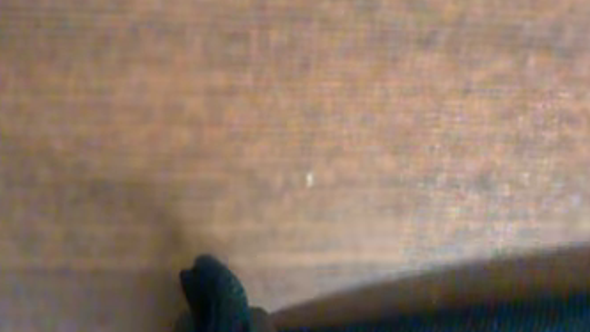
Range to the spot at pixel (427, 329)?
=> I'd say 10.9 cm.
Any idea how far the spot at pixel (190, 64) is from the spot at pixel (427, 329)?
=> Just about 6.4 cm.
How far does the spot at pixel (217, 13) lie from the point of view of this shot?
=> It's about 10.4 cm away.
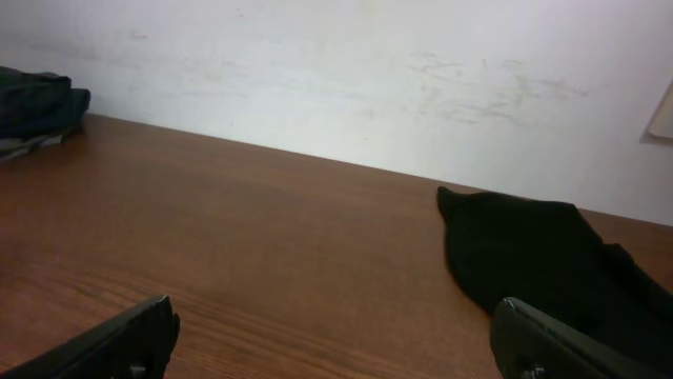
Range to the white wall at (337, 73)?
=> I'd say 58.5 cm.
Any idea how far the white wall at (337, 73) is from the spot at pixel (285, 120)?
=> Just about 13.4 cm.
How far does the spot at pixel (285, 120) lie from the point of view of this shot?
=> It's about 64.6 cm away.
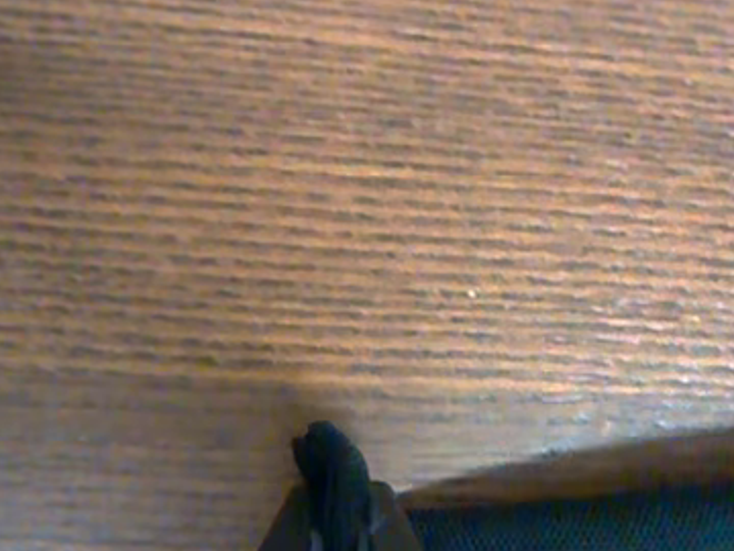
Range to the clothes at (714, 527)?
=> I'd say 10.5 cm.
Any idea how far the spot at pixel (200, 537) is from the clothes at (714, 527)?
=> Just about 8.1 cm.
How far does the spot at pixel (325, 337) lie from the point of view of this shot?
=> It's about 10.4 cm away.
